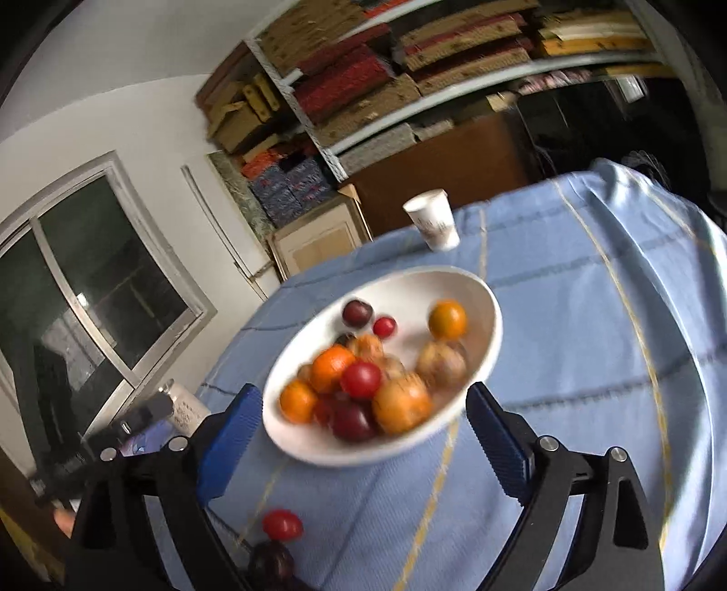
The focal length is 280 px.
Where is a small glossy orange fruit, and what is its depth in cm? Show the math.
Location: (448, 317)
Edge pixels: (428, 320), (467, 320)
Size in pixels = 467 - 428 = 39 px
Real size ≈ 3.5 cm
Distance = focal length × real size / size in pixels = 280 × 3.5 / 39 = 25.1 cm
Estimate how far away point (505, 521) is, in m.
0.114
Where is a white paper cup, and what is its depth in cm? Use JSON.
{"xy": [430, 212], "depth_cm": 40.3}
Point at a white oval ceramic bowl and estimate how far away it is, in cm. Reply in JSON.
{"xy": [407, 294], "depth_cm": 34.8}
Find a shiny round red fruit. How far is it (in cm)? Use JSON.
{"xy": [281, 524], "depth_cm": 15.6}
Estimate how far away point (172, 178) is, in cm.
117.8
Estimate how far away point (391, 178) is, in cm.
120.2
